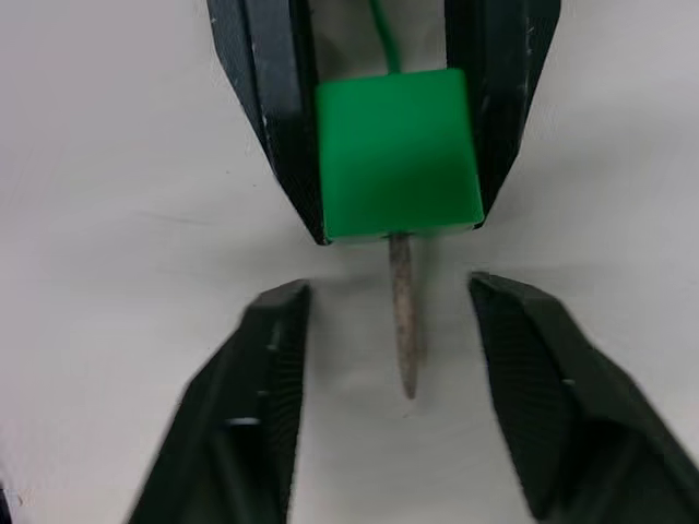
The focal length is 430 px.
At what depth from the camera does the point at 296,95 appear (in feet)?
0.235

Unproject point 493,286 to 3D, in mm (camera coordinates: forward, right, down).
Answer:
(90, 30, 6)

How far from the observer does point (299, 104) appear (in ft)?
0.237

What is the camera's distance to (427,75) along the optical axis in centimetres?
7.4

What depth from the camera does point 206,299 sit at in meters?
0.102

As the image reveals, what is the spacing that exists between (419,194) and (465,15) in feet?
0.108

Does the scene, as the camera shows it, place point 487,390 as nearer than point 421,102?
No

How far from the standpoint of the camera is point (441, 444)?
0.094 meters

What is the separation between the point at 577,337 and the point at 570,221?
0.042 meters

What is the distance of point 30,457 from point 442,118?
0.122m

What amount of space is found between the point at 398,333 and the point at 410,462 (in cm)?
2.9

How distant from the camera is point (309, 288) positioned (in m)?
0.101

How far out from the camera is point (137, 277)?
10.3cm

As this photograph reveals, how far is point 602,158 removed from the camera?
99 millimetres

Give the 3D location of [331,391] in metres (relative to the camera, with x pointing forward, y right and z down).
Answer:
(0.098, -0.004, 0.031)

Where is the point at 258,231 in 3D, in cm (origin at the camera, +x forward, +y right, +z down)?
(10.2, -2.2, -0.6)

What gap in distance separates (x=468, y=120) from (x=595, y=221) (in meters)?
0.048

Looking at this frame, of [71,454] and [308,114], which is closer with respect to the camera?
[308,114]

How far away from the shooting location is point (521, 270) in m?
0.099

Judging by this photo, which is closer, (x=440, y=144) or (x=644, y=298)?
(x=440, y=144)
